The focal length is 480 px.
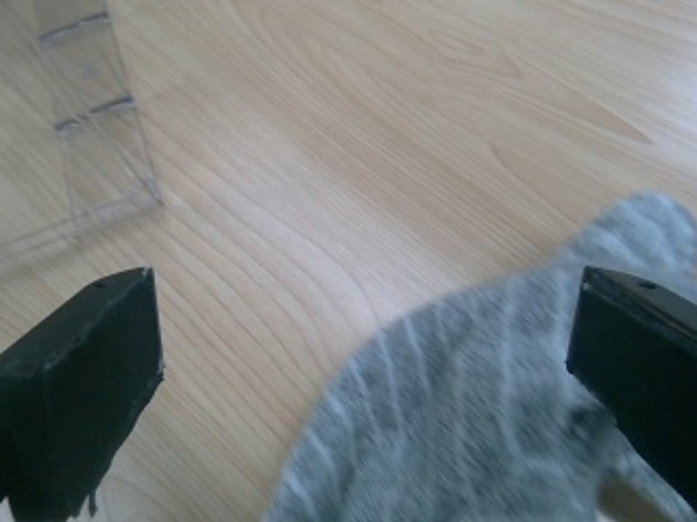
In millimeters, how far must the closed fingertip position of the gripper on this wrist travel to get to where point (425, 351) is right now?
71

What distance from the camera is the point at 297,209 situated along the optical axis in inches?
9.09

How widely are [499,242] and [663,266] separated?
64 mm

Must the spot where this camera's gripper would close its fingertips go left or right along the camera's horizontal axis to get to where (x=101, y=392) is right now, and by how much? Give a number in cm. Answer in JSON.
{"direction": "left", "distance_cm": 4.1}

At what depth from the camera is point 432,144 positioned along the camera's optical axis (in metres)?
0.243

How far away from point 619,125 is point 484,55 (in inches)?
3.14

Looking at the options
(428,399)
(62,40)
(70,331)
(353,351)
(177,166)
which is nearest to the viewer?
(70,331)

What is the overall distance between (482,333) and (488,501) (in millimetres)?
54

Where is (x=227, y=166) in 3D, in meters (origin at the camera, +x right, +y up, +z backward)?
(-0.063, 0.049, -0.244)

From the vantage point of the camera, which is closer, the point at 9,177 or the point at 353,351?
the point at 353,351

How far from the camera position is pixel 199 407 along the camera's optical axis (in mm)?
193

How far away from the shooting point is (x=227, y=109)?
26.0 cm

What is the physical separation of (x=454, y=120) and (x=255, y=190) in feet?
0.357

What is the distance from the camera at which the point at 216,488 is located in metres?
0.180

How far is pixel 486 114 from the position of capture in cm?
25.0

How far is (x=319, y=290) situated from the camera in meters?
0.213

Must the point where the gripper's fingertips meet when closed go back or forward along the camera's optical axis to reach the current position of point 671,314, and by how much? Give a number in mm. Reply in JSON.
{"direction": "back", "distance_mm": 38}

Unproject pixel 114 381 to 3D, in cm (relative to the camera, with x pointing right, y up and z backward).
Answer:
(-3.8, -2.0, -7.4)

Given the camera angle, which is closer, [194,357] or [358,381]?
[358,381]

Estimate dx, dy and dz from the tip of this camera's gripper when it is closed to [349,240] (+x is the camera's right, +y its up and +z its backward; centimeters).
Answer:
(-0.3, 1.6, -11.0)

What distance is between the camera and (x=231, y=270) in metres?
0.219

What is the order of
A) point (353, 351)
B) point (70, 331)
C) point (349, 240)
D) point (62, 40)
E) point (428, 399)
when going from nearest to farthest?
point (70, 331)
point (428, 399)
point (353, 351)
point (349, 240)
point (62, 40)

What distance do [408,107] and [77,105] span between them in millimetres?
191

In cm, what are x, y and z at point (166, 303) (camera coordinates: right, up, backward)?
(-8.4, -2.0, -21.3)

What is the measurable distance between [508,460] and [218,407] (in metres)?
0.112

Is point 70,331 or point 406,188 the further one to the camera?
point 406,188

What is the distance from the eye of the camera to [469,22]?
10.96 inches
